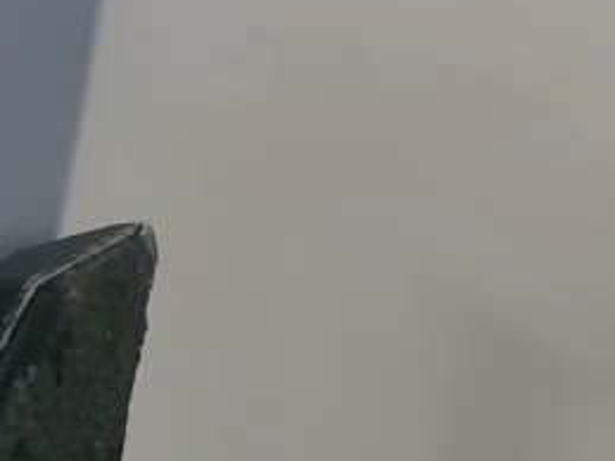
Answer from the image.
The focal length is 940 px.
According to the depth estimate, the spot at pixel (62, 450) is 0.075 meters from the camera.
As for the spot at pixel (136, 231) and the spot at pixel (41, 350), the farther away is the spot at pixel (136, 231).
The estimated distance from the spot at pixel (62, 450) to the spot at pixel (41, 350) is 0.009 meters.
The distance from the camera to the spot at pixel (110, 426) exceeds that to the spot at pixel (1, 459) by 0.021 meters.
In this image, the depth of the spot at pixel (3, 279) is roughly 0.076 meters.
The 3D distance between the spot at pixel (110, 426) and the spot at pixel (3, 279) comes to 0.018 meters.
